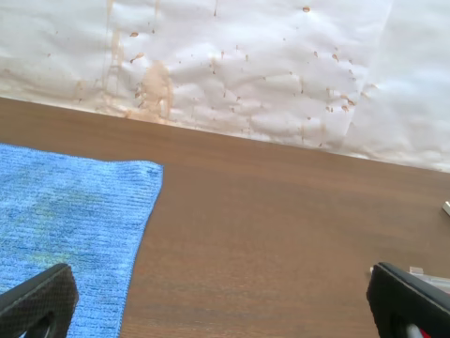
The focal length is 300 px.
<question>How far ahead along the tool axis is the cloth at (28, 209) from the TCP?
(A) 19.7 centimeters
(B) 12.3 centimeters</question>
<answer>(A)</answer>
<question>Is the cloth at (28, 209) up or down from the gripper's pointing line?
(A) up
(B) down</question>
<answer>(B)</answer>
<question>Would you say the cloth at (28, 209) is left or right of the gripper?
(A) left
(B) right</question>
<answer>(A)</answer>
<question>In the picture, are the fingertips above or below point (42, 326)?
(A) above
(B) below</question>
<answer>(A)</answer>
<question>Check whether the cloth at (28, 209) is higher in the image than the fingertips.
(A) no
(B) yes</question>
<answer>(B)</answer>
